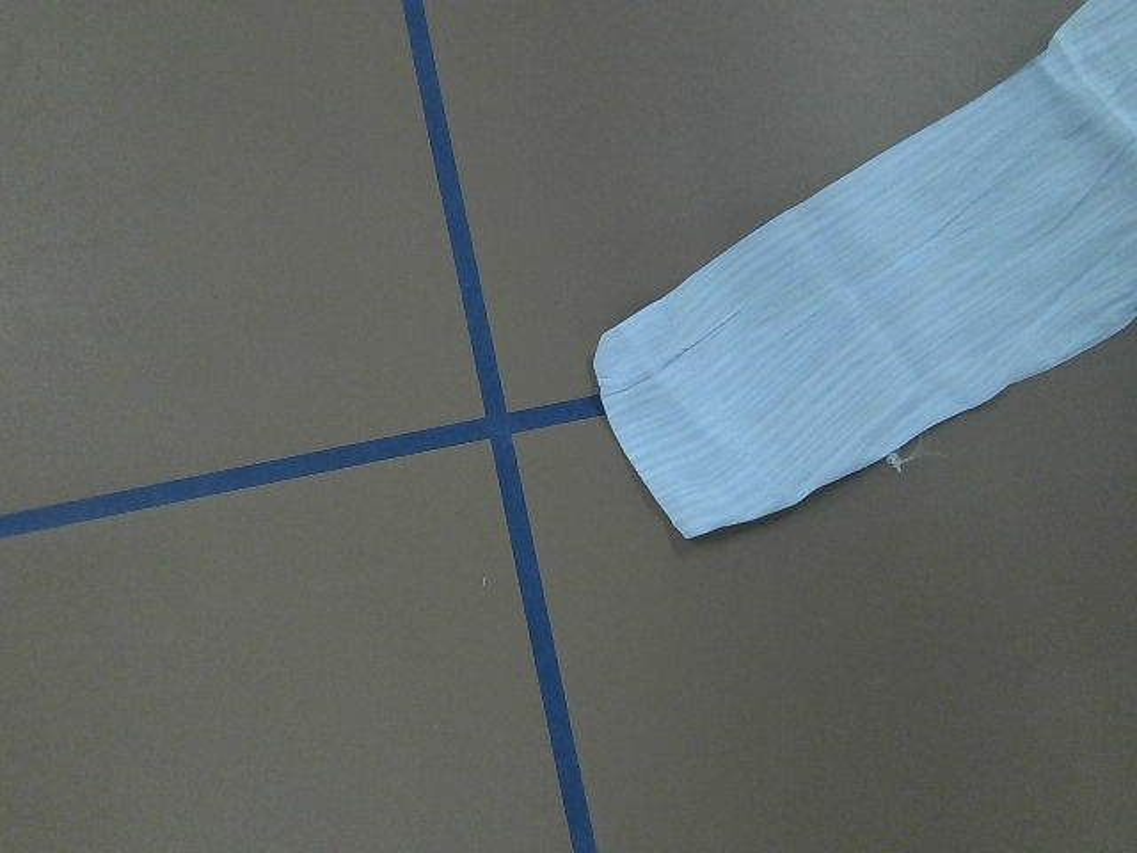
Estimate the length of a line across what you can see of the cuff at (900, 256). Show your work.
Physical size ≈ 12.7 cm
Edges: (845, 176), (995, 394)
Size in the image = √((995 - 845)² + (394 - 176)²) = 265 px
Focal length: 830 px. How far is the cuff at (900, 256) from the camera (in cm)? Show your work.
Depth = focal length × physical size / size in the image = 830 × 12.7 / 265 = 39.8 cm
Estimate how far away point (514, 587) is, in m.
0.371
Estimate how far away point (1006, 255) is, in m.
0.402
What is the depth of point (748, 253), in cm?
39.6
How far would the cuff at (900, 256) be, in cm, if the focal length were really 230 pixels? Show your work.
Depth = focal length × physical size / size in the image = 230 × 12.7 / 265 = 11.0 cm
